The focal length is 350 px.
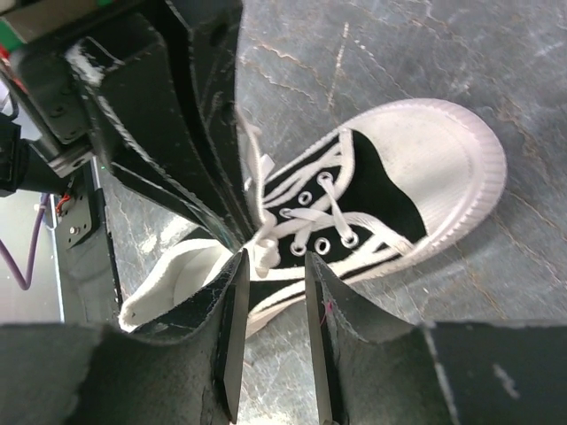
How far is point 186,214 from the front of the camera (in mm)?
175

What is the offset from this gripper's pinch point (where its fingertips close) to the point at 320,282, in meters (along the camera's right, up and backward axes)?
(0.014, -0.001, 0.042)

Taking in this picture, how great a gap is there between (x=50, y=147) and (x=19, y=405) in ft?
0.47

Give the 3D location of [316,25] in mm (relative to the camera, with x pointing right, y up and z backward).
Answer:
(27, 146, -267)

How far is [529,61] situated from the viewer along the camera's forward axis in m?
0.18

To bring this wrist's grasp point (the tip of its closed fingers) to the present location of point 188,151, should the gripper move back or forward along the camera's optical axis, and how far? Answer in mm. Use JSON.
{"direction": "back", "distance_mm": 25}

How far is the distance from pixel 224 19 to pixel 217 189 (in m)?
0.07

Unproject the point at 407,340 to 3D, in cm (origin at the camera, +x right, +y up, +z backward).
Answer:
(1.4, -1.5, -4.0)

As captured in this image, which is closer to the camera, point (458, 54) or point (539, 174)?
point (539, 174)

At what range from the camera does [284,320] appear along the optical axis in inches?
10.01

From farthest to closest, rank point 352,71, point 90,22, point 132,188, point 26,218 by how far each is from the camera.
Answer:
point 26,218 → point 352,71 → point 132,188 → point 90,22

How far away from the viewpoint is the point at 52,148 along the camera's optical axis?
5.66 inches

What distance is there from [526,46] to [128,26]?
203 millimetres

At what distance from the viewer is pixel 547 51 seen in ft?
0.59

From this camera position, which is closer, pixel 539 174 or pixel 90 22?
pixel 90 22

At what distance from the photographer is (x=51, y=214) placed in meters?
0.48

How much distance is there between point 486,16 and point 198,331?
23.2cm

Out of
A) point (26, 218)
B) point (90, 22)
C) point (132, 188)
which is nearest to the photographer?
point (90, 22)

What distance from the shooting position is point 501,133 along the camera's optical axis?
0.19m

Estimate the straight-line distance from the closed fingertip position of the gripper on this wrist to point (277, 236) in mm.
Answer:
40

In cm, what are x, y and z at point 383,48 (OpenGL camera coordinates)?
(6.8, 11.2, -23.3)

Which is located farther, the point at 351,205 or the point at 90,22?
the point at 351,205

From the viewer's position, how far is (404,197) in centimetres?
17.3

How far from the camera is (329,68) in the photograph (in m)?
0.26

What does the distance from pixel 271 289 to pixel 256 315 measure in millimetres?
30

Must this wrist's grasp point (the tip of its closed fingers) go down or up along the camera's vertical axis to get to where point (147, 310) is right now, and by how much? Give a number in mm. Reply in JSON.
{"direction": "down", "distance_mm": 45}

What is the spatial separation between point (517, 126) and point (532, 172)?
0.03 metres
